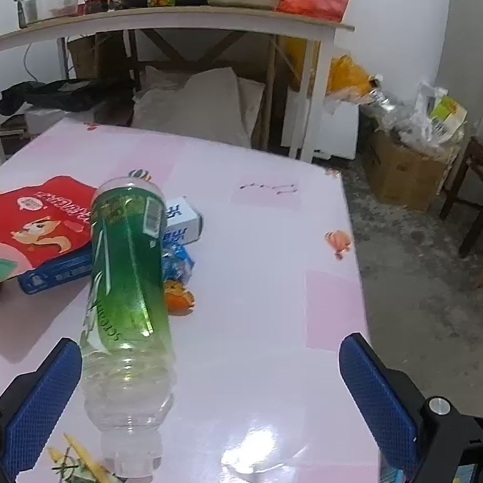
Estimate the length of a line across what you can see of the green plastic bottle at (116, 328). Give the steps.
Real size ≈ 6.0 cm
Endpoints: (82, 329), (170, 328)
Apparent size = √((170 − 82)² + (329 − 328)²) = 88 px
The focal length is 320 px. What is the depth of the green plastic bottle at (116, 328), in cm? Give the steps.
Distance from the camera = focal length × real size ÷ apparent size = 320 × 6.0 ÷ 88 = 21.8 cm
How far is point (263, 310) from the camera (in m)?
0.295
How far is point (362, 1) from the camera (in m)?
1.261
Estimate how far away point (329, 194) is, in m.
0.447
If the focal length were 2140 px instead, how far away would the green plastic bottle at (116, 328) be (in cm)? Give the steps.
Distance from the camera = focal length × real size ÷ apparent size = 2140 × 6.0 ÷ 88 = 145.9 cm
